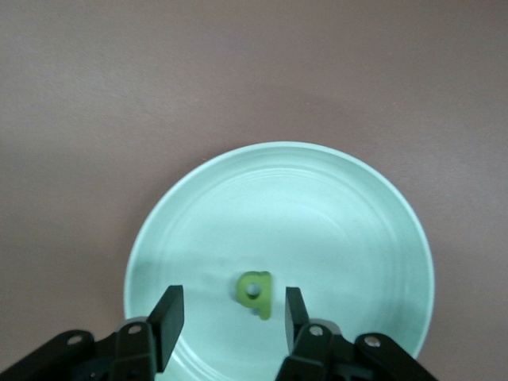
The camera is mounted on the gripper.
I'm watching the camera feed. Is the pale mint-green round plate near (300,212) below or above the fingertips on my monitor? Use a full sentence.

In the picture, the pale mint-green round plate near (300,212) is above the fingertips.

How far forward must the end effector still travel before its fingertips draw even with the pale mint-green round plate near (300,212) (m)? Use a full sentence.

Looking down the gripper's axis, the fingertips are behind the pale mint-green round plate near (300,212) by 0.054 m.

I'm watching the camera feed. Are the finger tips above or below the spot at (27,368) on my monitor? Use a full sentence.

The finger tips appear above the spot at (27,368) in the photo.

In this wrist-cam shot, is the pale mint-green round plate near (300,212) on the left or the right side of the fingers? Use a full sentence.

Compared with the jaws, the pale mint-green round plate near (300,212) is off to the right.

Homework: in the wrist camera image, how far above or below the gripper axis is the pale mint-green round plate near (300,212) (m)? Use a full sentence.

From the hand camera's perspective, the pale mint-green round plate near (300,212) is offset from the gripper centerline by 0.039 m up.

